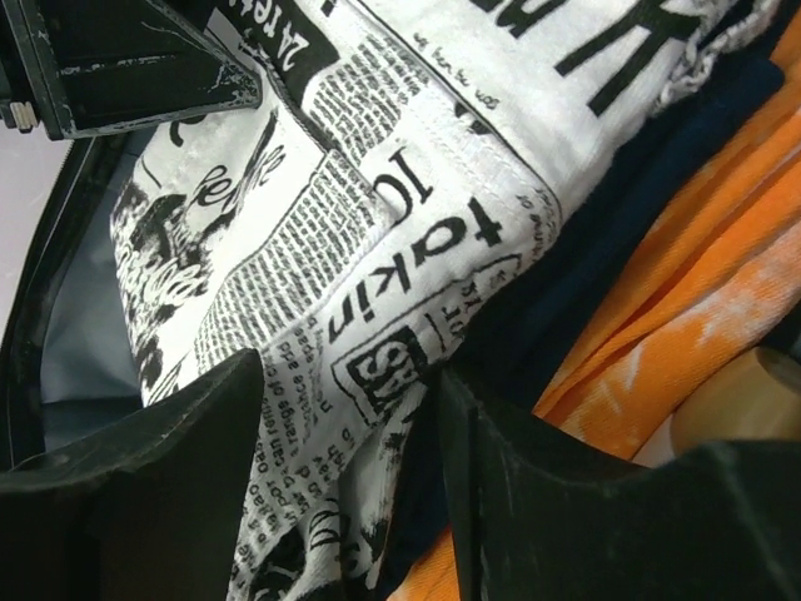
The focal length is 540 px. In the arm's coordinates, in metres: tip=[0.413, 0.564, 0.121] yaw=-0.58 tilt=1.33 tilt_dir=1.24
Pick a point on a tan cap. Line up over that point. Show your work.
Tan cap: pixel (759, 400)
Where the gripper would land: (347, 362)
Error right in the picture ≈ 0.087 m
Error up in the picture ≈ -0.017 m
Picture right, in the arm's axes = (cos(yaw), sin(yaw)) = (cos(-0.58), sin(-0.58)) = (0.836, -0.548)
Picture up, in the arm's axes = (-sin(yaw), cos(yaw)) = (0.548, 0.836)
Move = error right × picture right + error up × picture up = 0.087 × (0.836, -0.548) + (-0.017) × (0.548, 0.836) = (0.063, -0.062) m
New position = tip + move = (0.413, 0.564) + (0.063, -0.062) = (0.476, 0.502) m
Length of the move = √(0.063² + (-0.062)²) = 0.088 m
Lined up already (within 0.02 m)? 0.088 ≥ 0.02, so no
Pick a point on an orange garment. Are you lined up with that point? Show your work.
Orange garment: pixel (762, 218)
Where the gripper would land: (347, 362)
Error right in the picture ≈ 0.095 m
Error up in the picture ≈ 0.025 m
Picture right, in the arm's axes = (cos(yaw), sin(yaw)) = (cos(-0.58), sin(-0.58)) = (0.836, -0.548)
Picture up, in the arm's axes = (-sin(yaw), cos(yaw)) = (0.548, 0.836)
Move = error right × picture right + error up × picture up = 0.095 × (0.836, -0.548) + 0.025 × (0.548, 0.836) = (0.093, -0.031) m
New position = tip + move = (0.413, 0.564) + (0.093, -0.031) = (0.506, 0.533) m
Length of the move = √(0.093² + (-0.031)²) = 0.098 m
Lined up (within 0.02 m)? 0.098 ≥ 0.02, so no
